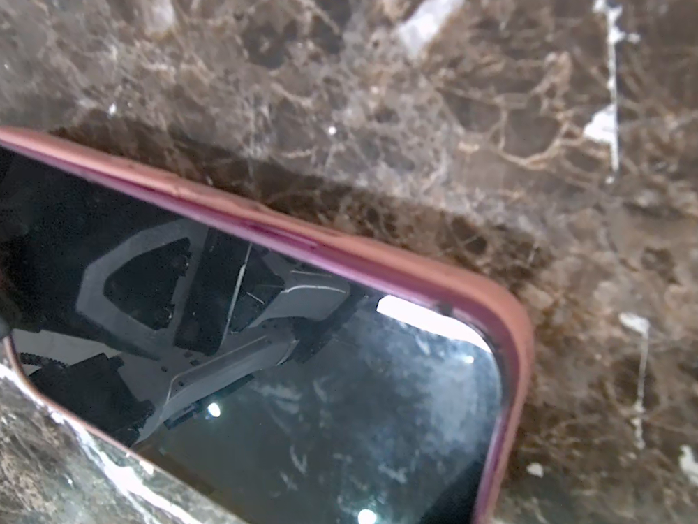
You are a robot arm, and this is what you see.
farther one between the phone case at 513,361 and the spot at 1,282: The spot at 1,282.
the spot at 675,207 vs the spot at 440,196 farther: The spot at 440,196.
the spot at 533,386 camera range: 86 mm.
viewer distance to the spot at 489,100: 80 mm.
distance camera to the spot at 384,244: 96 mm.
